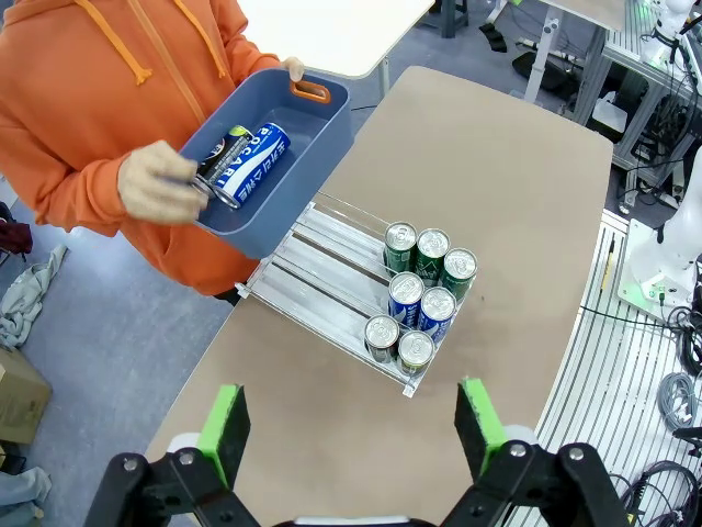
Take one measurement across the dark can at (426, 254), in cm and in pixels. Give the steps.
Real size ≈ 4.0 cm
Edges: (417, 252), (442, 260)
Apparent size = √((442 − 417)² + (260 − 252)²) = 26 px
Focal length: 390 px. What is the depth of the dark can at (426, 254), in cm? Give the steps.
Distance from the camera = focal length × real size / apparent size = 390 × 4.0 / 26 = 60.0 cm
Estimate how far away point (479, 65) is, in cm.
229.6
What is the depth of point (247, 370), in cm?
68.5
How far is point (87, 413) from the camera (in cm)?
152.9
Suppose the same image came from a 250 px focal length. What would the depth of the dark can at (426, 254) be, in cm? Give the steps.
Distance from the camera = focal length × real size / apparent size = 250 × 4.0 / 26 = 38.5 cm
